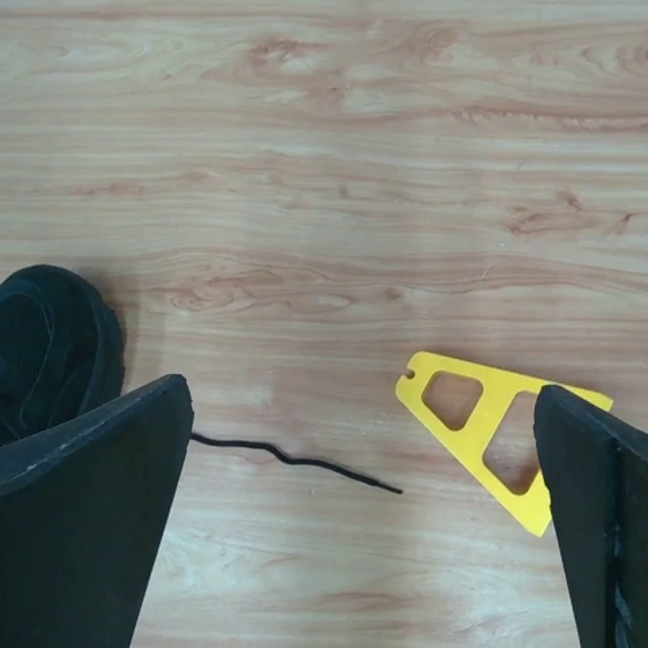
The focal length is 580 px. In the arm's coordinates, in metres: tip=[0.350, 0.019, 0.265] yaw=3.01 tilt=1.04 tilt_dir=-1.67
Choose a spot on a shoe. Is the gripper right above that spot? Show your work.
Shoe: pixel (37, 365)
Spot straight below the gripper: (402, 406)
Offset right in the image ≈ -0.220 m
Offset up in the image ≈ 0.024 m
Image right, in the arm's axes = (cos(yaw), sin(yaw)) = (cos(3.01), sin(3.01)) = (-0.991, 0.131)
Image up, in the arm's axes = (-sin(yaw), cos(yaw)) = (-0.131, -0.991)
Move = offset right × image right + offset up × image up = -0.220 × (-0.991, 0.131) + 0.024 × (-0.131, -0.991) = (0.215, -0.053) m
Target = tip + move = (0.350, 0.019) + (0.215, -0.053) = (0.565, -0.034) m
Length of the move = √(0.215² + (-0.053)²) = 0.221 m
Lined up (within 0.02 m)? 0.221 ≥ 0.02, so no
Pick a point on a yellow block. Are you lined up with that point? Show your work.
Yellow block: pixel (466, 442)
Spot straight below the gripper: (402, 406)
Offset right in the image ≈ 0.041 m
Offset up in the image ≈ -0.023 m
Image right, in the arm's axes = (cos(yaw), sin(yaw)) = (cos(3.01), sin(3.01)) = (-0.991, 0.131)
Image up, in the arm's axes = (-sin(yaw), cos(yaw)) = (-0.131, -0.991)
Move = offset right × image right + offset up × image up = 0.041 × (-0.991, 0.131) + (-0.023) × (-0.131, -0.991) = (-0.038, 0.028) m
Target = tip + move = (0.350, 0.019) + (-0.038, 0.028) = (0.312, 0.047) m
Length of the move = √((-0.038)² + 0.028²) = 0.047 m
Lined up (within 0.02 m)? 0.047 ≥ 0.02, so no
